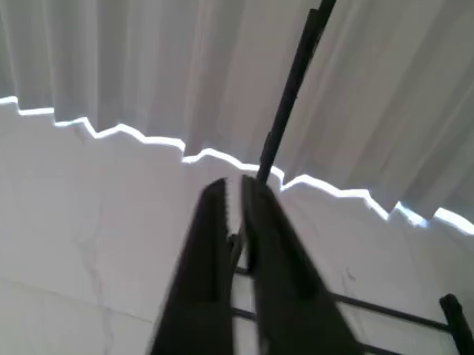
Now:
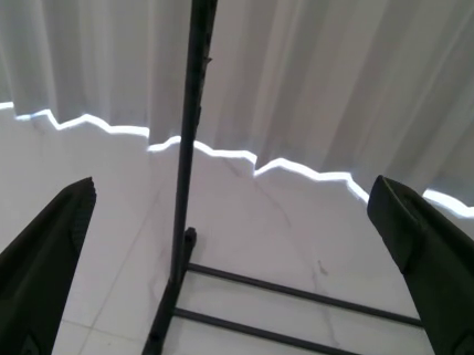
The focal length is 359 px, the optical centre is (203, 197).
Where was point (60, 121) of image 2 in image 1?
[98, 129]
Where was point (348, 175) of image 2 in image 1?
[367, 193]
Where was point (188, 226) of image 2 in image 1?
[229, 234]
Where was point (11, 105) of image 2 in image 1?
[51, 111]
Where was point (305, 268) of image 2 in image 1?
[336, 276]
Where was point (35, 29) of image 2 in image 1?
[86, 42]
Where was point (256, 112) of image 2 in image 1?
[287, 130]
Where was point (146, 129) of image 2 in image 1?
[180, 141]
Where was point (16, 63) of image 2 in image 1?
[62, 72]
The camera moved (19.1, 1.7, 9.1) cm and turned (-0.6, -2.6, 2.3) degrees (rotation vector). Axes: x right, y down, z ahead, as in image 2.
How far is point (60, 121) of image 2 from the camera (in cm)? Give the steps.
Match in image 1: (98, 129)
Lens distortion: small
With the camera's turn undone = (98, 129) rotated by (0.6, 2.6, -2.3) degrees = (113, 130)
Disparity in x = 113 - 60 = 53 px
Pixels from centre = 113 - 203 = -90 px
Depth = (focal length * move right - pixels from centre * move ahead) / disparity = (359 * 19.1 - (-90) * 9.1) / 53 = (6856.9 - (-819)) / 53 = 7675.9 / 53 = 144.8 cm
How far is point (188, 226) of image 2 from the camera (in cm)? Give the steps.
Match in image 1: (229, 234)
Lens distortion: small
With the camera's turn undone = (229, 234) rotated by (0.6, 2.6, -2.3) degrees = (247, 229)
Disparity in x = 247 - 188 = 59 px
Pixels from centre = 247 - 203 = 44 px
Depth = (focal length * move right - pixels from centre * move ahead) / disparity = (359 * 19.1 - 44 * 9.1) / 59 = (6856.9 - 400.4) / 59 = 6456.5 / 59 = 109.4 cm
